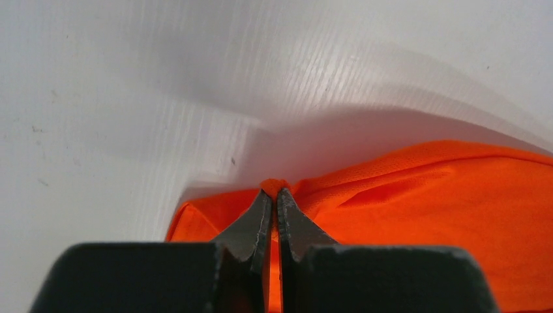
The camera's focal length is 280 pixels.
Along the camera's viewing axis, point (x=326, y=222) is 23.3 cm out.
Between point (x=146, y=38) and point (x=233, y=132), the object deeper in the scene is point (x=233, y=132).
Point (x=280, y=158) has a depth from the camera of 20.5 cm.
The range from the camera to point (x=227, y=119) is 18.7 cm.
The camera is separated from point (x=147, y=222) by 21.8 cm.
The photo places point (x=460, y=63) at a depth of 18.8 cm.
Between point (x=227, y=119) and point (x=146, y=38), the distance is 6.5 cm.
